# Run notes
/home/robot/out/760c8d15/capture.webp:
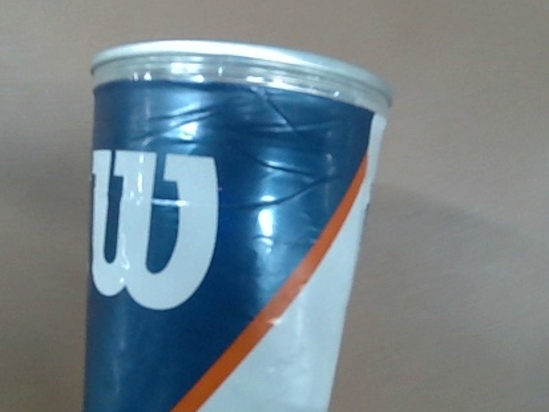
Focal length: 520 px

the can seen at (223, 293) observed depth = 8.7 centimetres
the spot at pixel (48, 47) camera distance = 24.8 centimetres
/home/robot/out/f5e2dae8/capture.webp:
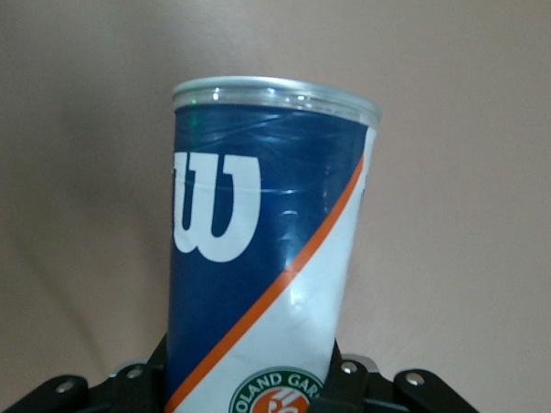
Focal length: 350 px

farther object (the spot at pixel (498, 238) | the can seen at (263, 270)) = the spot at pixel (498, 238)
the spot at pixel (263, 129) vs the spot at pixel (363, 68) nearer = the spot at pixel (263, 129)
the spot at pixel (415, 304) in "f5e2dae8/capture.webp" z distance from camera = 23.7 centimetres
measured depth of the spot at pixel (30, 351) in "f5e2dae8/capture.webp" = 23.3 centimetres
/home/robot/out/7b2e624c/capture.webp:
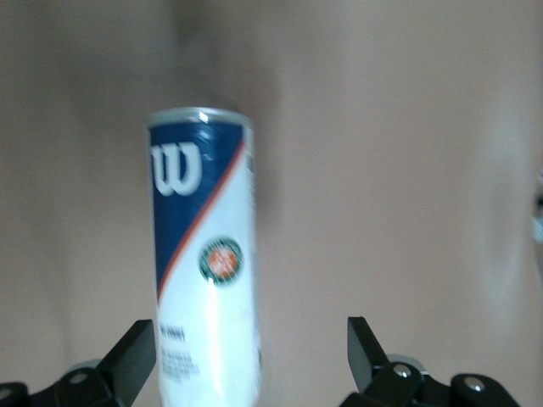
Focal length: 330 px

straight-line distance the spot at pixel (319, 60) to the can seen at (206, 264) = 20.6 centimetres
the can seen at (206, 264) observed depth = 18.4 centimetres
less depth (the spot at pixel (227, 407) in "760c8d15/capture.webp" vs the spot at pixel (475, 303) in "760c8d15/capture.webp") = the spot at pixel (227, 407) in "760c8d15/capture.webp"
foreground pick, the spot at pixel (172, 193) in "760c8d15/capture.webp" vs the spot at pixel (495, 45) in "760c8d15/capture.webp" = the spot at pixel (172, 193) in "760c8d15/capture.webp"
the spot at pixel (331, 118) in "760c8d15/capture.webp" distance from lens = 8.9 centimetres
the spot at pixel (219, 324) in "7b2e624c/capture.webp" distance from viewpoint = 18.6 centimetres
